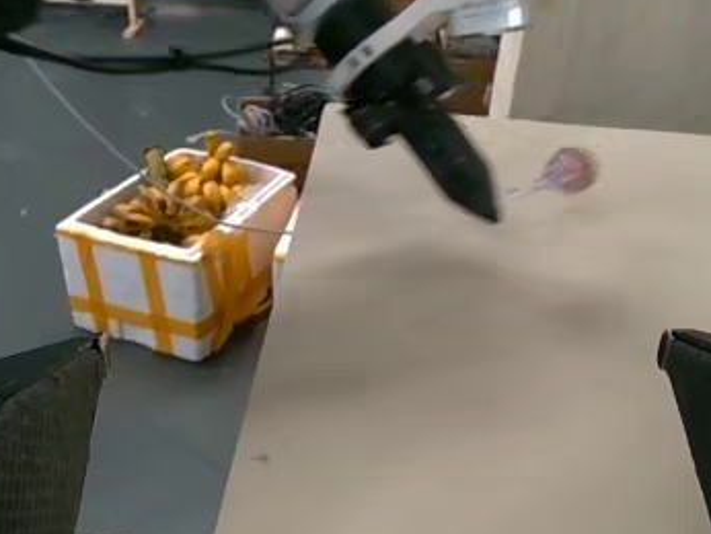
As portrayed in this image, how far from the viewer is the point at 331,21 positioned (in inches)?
16.15

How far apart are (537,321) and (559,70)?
832mm

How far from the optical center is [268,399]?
335 millimetres

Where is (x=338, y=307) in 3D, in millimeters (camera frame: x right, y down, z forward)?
(-8, 20, 393)

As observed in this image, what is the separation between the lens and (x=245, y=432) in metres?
0.317

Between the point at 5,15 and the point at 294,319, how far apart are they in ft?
0.627

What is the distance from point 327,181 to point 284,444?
22.5 cm

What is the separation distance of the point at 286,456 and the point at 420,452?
0.052 metres

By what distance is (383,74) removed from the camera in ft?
1.328

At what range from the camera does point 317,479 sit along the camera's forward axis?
0.299 metres

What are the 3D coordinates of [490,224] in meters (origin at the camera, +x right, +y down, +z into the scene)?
(0.077, -0.024, 0.466)

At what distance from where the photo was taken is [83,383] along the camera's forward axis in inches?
3.60

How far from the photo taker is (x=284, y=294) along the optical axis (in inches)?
15.69

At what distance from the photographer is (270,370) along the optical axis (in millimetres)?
350

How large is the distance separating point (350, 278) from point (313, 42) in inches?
4.85

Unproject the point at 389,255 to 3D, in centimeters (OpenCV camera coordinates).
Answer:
(1.8, -0.6, 43.4)

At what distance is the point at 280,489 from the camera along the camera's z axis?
0.293 metres
